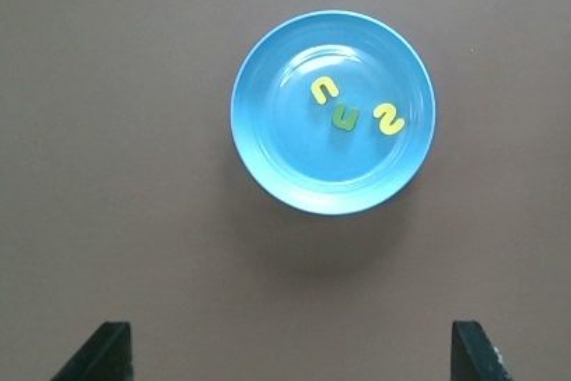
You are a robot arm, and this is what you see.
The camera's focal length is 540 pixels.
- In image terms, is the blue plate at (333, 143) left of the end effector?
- no
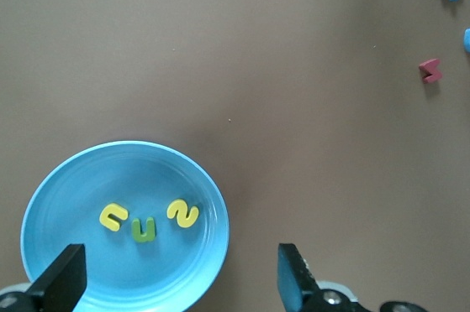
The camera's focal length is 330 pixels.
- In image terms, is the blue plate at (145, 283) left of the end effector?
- yes
